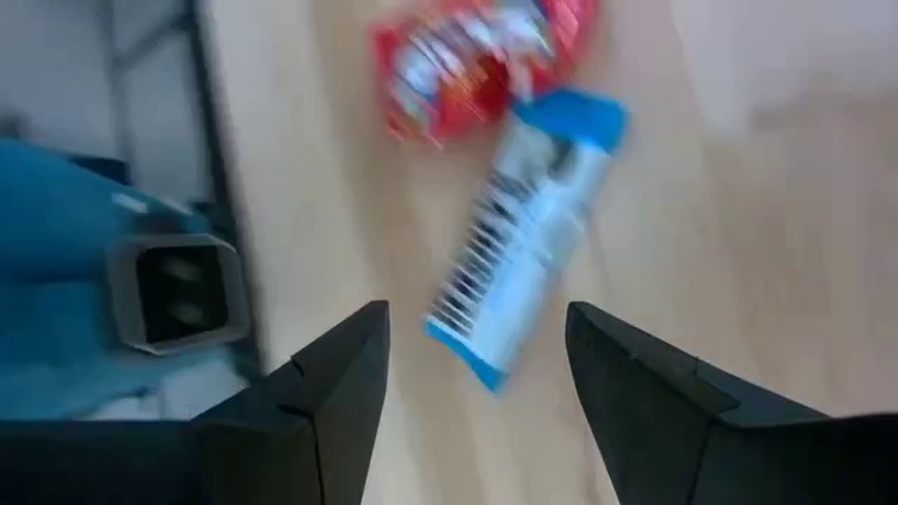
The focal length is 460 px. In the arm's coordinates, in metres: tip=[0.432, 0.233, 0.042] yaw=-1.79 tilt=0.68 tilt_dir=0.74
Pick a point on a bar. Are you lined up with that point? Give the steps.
Bar: pixel (522, 253)
Going straight down, the gripper lands at: (547, 310)
Offset right in the image ≈ -0.004 m
Offset up in the image ≈ 0.018 m
Image right, in the arm's axes = (cos(yaw), sin(yaw)) = (cos(-1.79), sin(-1.79)) = (-0.217, -0.976)
Image up, in the arm's axes = (-sin(yaw), cos(yaw)) = (0.976, -0.217)
Move = offset right × image right + offset up × image up = -0.004 × (-0.217, -0.976) + 0.018 × (0.976, -0.217) = (0.018, 0.000) m
Target = tip + move = (0.432, 0.233) + (0.018, 0.000) = (0.450, 0.233) m
Distance to move = √(0.018² + 0.000²) = 0.018 m
Lined up (within 0.02 m)? 0.018 < 0.02, so yes
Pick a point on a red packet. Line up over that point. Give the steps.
Red packet: pixel (477, 63)
Going straight down, the gripper lands at: (547, 310)
Offset right in the image ≈ -0.014 m
Offset up in the image ≈ 0.073 m
Image right, in the arm's axes = (cos(yaw), sin(yaw)) = (cos(-1.79), sin(-1.79)) = (-0.217, -0.976)
Image up, in the arm's axes = (-sin(yaw), cos(yaw)) = (0.976, -0.217)
Move = offset right × image right + offset up × image up = -0.014 × (-0.217, -0.976) + 0.073 × (0.976, -0.217) = (0.074, -0.002) m
Target = tip + move = (0.432, 0.233) + (0.074, -0.002) = (0.506, 0.231) m
Distance to move = √(0.074² + (-0.002)²) = 0.074 m
Lined up before the move (within 0.02 m)? 0.074 ≥ 0.02, so no
